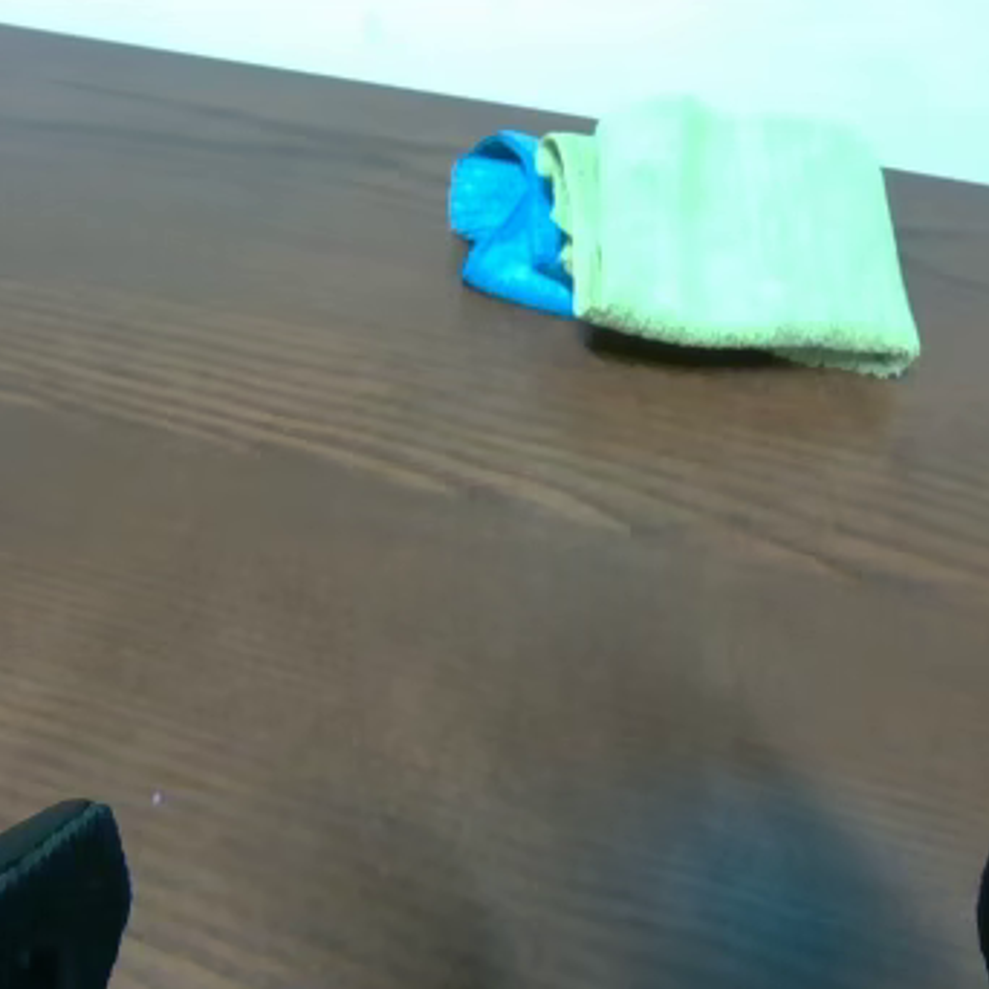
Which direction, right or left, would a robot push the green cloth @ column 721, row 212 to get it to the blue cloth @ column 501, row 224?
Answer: Left
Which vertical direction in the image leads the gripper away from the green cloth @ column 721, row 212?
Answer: Down
